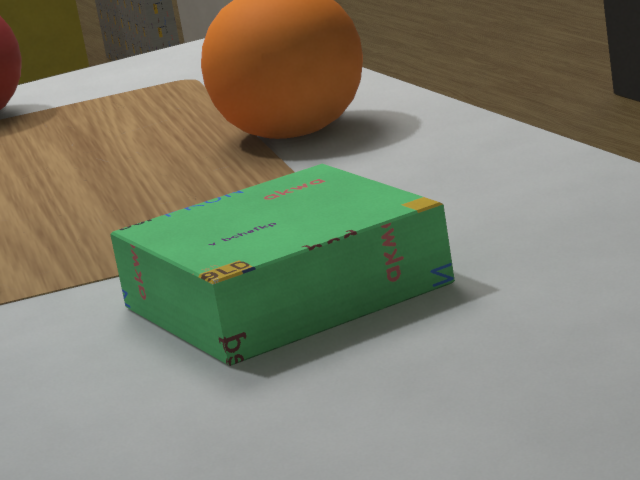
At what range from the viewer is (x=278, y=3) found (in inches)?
29.97

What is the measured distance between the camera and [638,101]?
3.19 meters

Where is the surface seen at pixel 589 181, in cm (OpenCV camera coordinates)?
(10.0, -2.2, 66.8)

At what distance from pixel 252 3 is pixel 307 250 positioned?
23.1 centimetres

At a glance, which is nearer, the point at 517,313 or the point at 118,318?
the point at 517,313

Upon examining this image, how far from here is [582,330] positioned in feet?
1.76

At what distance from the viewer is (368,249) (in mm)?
571

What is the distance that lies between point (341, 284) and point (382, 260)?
0.64 inches

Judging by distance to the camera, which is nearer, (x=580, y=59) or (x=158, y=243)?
(x=158, y=243)

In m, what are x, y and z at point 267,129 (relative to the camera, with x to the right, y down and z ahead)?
(-0.022, -0.047, 0.772)

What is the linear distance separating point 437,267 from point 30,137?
0.34 metres

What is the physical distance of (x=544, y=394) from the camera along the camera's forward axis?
49.8 cm

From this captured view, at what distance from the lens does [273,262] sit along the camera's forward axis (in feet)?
1.82

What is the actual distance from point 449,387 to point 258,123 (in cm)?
27.9

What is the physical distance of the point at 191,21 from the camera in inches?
100.86

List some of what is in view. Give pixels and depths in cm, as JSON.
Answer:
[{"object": "box", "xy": [282, 260], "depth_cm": 55.5}]

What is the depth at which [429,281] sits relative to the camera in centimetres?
58.5

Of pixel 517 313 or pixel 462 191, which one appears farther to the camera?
pixel 462 191
